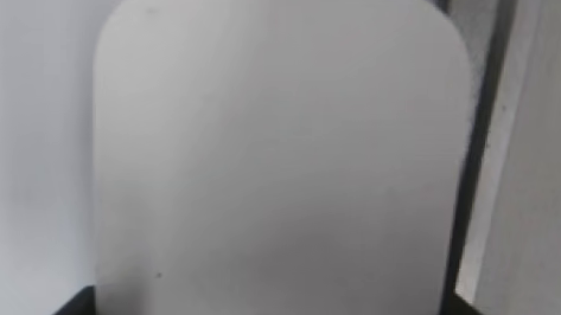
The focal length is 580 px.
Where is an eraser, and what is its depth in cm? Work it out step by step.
Position in the image: (269, 245)
Edges: (97, 241), (448, 241)
Span in pixels = 448 − 97 = 351 px
Real span ≈ 6.0 cm
Distance from the camera = focal length × real span / span in pixels = 580 × 6.0 / 351 = 9.9 cm
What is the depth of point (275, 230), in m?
0.099
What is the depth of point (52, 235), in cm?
14.9
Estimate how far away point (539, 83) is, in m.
0.137
